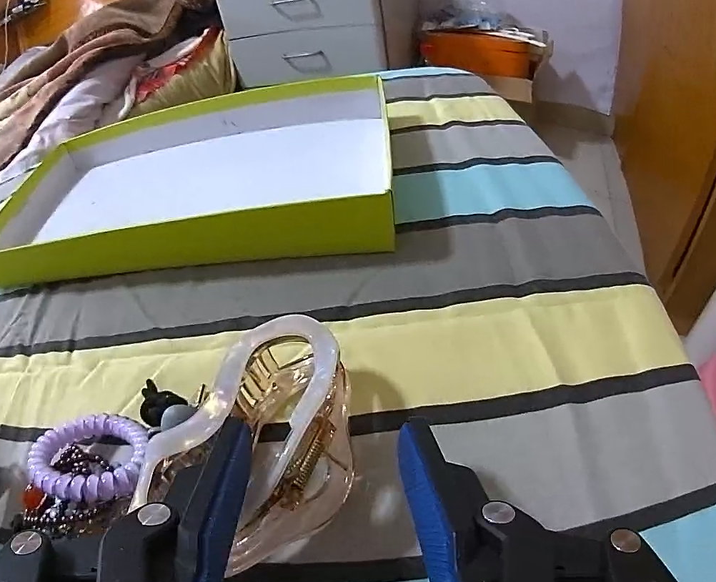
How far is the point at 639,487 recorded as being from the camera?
0.385 ft

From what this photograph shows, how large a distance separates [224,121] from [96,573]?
311 mm

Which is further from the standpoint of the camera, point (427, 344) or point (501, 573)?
point (427, 344)

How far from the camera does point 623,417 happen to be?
0.136 m

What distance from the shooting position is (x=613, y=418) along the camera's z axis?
0.136 meters

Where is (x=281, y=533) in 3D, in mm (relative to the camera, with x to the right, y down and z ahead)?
(-21, 70, 112)

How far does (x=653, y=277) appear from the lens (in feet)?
2.362

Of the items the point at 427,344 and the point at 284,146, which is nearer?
the point at 427,344

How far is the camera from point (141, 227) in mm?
190

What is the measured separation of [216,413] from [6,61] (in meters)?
2.391

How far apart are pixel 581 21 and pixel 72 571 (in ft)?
4.813

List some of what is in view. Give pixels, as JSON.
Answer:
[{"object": "wooden wardrobe", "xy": [695, 53]}, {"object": "hair clip", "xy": [281, 433]}]

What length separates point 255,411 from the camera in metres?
0.140

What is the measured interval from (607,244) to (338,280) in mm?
135

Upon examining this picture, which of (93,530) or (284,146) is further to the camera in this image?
(284,146)

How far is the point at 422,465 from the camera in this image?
0.093 m

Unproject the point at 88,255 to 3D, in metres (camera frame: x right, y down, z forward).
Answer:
(-0.144, -0.021, 0.204)

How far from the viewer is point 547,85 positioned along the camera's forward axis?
119.5cm
